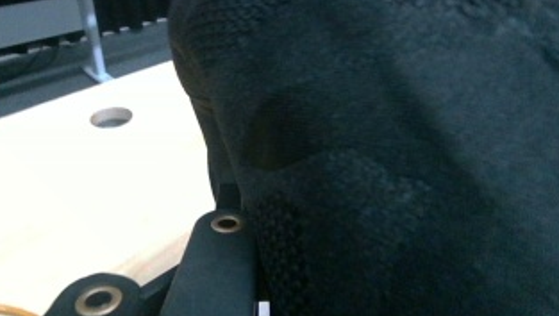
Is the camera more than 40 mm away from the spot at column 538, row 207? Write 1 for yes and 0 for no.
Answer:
1
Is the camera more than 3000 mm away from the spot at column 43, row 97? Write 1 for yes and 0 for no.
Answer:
0
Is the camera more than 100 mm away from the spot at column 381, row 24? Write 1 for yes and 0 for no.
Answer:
0
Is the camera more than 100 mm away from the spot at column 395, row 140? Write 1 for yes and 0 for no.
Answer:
0
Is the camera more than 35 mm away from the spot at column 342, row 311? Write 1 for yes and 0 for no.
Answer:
1
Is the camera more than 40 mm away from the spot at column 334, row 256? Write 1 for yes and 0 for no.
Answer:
1
